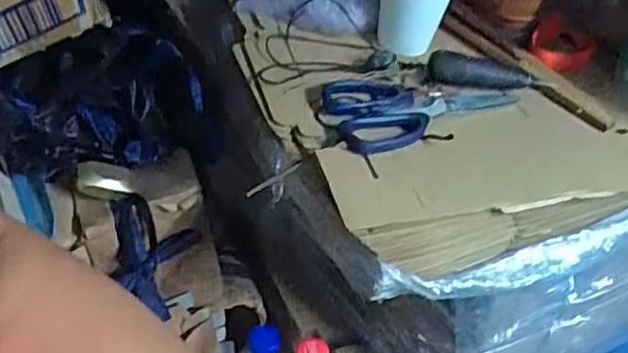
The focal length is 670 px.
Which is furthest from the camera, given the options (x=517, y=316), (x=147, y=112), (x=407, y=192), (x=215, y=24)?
(x=215, y=24)

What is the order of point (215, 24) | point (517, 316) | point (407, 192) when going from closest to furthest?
point (407, 192) → point (517, 316) → point (215, 24)

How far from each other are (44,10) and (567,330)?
0.505m

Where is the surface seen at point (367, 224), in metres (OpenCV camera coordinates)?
(0.037, 0.033, 0.463)

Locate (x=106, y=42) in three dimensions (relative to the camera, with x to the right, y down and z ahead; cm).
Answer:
(-16.5, -10.6, 53.2)

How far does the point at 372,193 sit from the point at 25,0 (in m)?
0.272

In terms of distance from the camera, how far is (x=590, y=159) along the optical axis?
55.5 centimetres

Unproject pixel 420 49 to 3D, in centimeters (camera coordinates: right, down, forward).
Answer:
(10.2, -12.1, 64.2)

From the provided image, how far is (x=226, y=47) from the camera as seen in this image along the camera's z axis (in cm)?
61.8

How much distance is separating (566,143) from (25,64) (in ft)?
1.431

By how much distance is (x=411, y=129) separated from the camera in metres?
0.530

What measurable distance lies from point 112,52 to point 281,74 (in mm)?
139

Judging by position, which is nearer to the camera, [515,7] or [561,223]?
[561,223]

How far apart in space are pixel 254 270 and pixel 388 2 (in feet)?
1.041

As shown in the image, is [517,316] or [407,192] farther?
[517,316]

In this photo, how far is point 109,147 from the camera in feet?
1.982

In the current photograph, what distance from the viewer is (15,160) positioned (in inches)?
23.16

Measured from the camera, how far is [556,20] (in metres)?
0.726

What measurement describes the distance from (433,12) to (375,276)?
274mm

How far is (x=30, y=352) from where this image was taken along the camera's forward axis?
0.239m

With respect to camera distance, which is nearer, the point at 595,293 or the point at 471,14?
the point at 595,293

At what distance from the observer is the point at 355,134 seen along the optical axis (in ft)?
1.718

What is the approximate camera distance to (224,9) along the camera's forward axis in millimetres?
676
